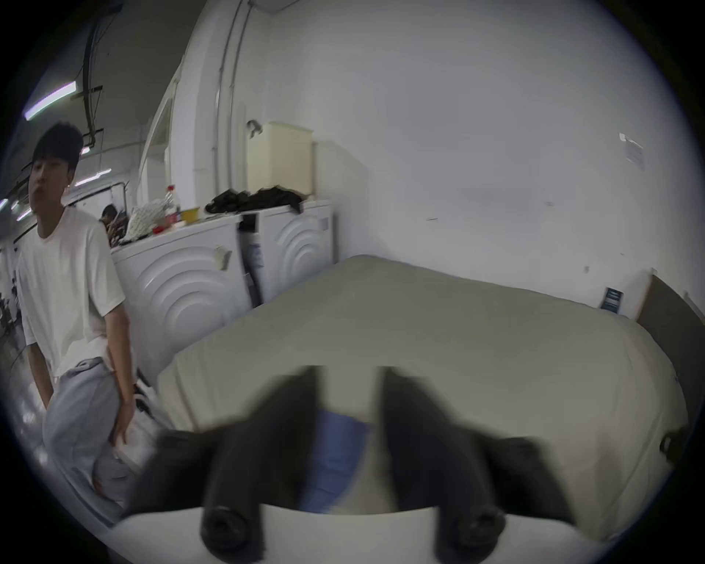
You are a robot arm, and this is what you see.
<question>Give the pixel coordinates of the blue folded shirt.</question>
<answer>(338, 454)</answer>
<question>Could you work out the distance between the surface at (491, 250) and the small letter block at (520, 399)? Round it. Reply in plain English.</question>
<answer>I can't spot any small letter block.</answer>
